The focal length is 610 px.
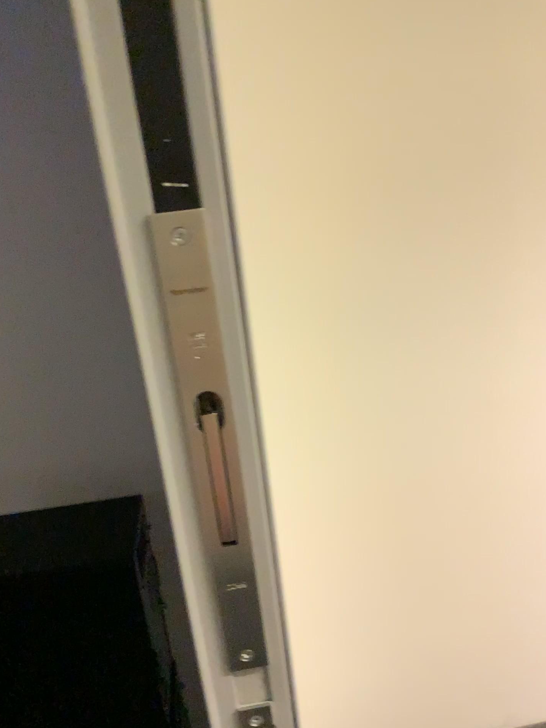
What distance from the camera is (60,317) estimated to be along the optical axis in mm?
1159

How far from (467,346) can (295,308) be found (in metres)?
0.38

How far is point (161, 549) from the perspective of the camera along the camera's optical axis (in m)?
1.28

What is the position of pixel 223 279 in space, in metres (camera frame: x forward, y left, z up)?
(0.36, 0.03, 0.05)

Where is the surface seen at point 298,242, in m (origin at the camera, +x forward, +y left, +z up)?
(1.17, -0.05, 0.23)

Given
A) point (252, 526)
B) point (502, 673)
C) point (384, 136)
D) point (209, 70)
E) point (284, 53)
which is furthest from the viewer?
point (502, 673)

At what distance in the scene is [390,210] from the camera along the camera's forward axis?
1.17 m

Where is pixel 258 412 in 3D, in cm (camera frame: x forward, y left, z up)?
(45, 1, -4)

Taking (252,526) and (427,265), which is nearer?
(252,526)

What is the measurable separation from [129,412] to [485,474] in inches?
32.0

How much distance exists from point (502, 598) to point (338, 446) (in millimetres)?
633

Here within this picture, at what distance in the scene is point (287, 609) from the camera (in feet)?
4.71

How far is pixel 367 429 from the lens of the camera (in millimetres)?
1331

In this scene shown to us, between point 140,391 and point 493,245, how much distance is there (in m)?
0.76

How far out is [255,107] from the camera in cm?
109

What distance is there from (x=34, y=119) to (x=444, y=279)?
818 mm

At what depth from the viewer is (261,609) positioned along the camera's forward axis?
43cm

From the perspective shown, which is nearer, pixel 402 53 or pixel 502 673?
pixel 402 53

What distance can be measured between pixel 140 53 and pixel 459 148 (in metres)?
0.97

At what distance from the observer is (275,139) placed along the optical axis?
110 centimetres

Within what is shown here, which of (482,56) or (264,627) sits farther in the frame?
(482,56)

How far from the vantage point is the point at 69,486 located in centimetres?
127

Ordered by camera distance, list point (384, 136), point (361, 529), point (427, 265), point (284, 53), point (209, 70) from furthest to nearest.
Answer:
point (361, 529), point (427, 265), point (384, 136), point (284, 53), point (209, 70)
